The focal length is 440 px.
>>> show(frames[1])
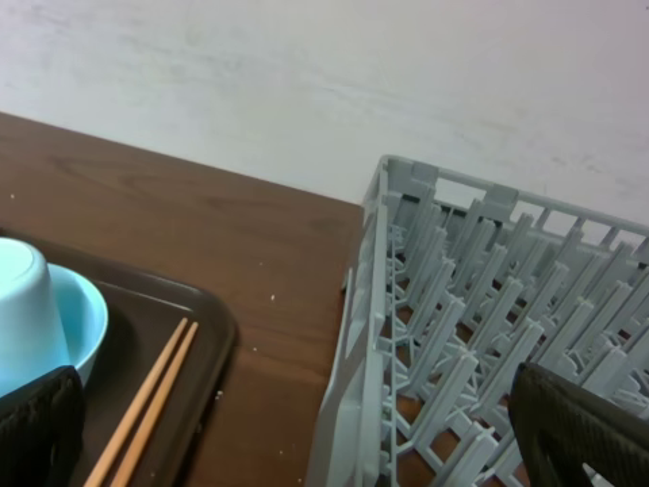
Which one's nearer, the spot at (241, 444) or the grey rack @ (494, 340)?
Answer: the spot at (241, 444)
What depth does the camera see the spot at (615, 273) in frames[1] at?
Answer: about 445 millimeters
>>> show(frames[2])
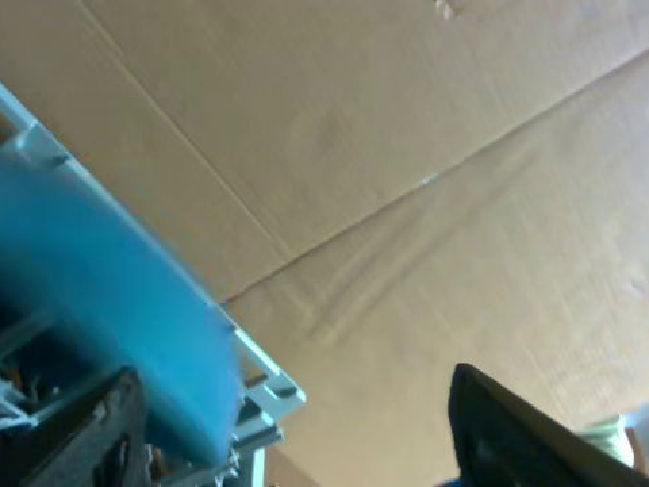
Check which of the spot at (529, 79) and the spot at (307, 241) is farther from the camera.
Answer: the spot at (307, 241)
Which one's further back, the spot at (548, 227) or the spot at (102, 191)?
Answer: the spot at (548, 227)
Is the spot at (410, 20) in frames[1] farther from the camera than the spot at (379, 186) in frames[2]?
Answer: yes
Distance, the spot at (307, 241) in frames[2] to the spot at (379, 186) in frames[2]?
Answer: about 75 millimeters
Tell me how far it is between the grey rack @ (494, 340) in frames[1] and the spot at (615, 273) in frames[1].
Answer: about 165 millimeters
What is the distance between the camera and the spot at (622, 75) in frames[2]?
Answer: about 330 millimeters
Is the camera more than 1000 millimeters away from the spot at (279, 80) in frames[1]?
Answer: no
